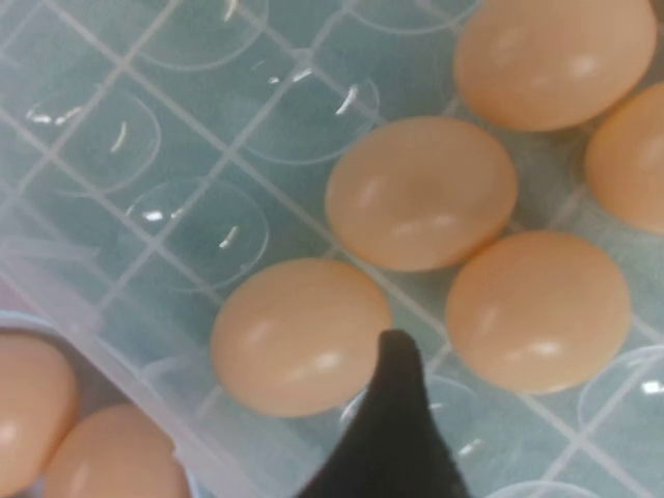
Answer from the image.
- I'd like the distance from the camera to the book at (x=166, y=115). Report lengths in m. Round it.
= not in the image
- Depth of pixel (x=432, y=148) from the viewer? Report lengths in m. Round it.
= 0.17
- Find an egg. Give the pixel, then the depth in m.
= (x=540, y=312), 0.16 metres
